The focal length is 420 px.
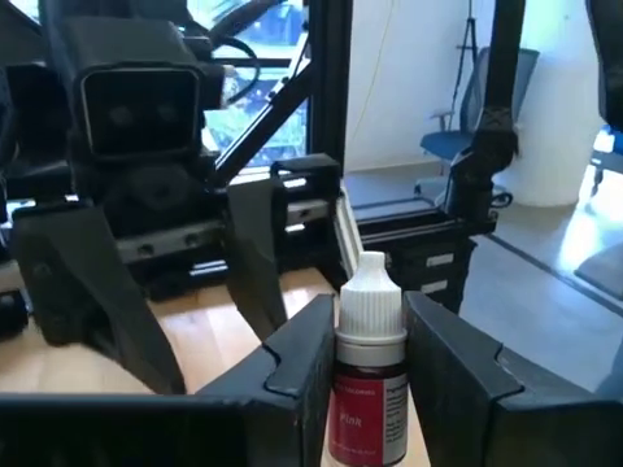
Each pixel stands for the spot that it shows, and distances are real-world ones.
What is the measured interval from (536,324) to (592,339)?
215 mm

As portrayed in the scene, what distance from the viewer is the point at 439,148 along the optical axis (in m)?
2.923

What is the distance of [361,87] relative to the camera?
3.048m

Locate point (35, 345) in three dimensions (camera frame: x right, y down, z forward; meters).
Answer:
(-0.249, 0.102, 0.390)

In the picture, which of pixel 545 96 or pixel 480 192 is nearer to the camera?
pixel 480 192

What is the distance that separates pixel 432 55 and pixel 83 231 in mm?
3319

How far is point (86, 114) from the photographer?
17.5 centimetres

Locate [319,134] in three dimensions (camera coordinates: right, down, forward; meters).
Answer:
(0.009, -0.106, 0.449)

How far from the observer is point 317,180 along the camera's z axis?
0.244 metres

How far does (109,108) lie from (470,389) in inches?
6.90

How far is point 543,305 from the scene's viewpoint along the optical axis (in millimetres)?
1872

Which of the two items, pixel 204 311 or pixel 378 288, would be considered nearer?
pixel 378 288

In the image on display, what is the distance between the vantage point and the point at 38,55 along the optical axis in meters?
0.293

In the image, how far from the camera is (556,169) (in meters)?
2.749

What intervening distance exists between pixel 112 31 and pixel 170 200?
0.076 metres

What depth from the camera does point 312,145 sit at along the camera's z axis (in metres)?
0.463

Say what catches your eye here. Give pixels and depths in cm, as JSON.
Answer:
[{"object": "tiny food coloring bottle", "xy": [369, 378], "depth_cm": 9.6}]

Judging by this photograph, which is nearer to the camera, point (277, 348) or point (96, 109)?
point (277, 348)
